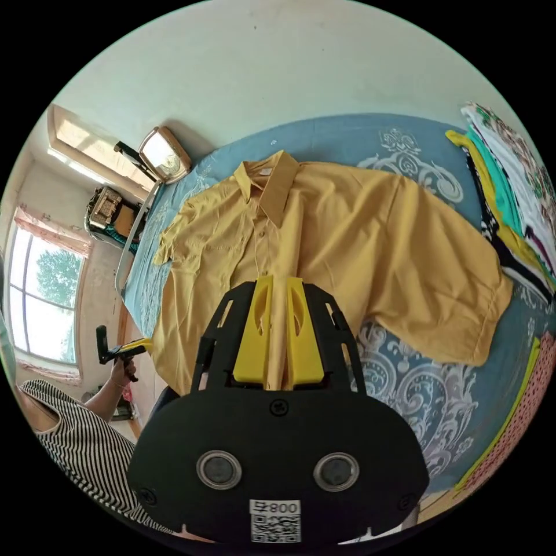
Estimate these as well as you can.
- Pixel (163, 402) and pixel (410, 207): which is further from the camera? Answer in a sentence.
- The more distant is pixel (163, 402).
- Hey, which is nearer the camera, pixel (402, 187) or pixel (229, 409)? Answer in a sentence.
- Pixel (229, 409) is nearer the lens.
- Measure how far pixel (229, 409) and pixel (402, 187) are from each other. Report lengths in cm. Answer in a sentence.
- They're about 43.6 centimeters apart.
- For this image, is the camera closer to pixel (284, 171) or not, when compared with pixel (364, 209)?
- Nope
- Distance, pixel (163, 402) to pixel (284, 171) (cm)? Answer in a sentence.
- I get 88.4 centimeters.
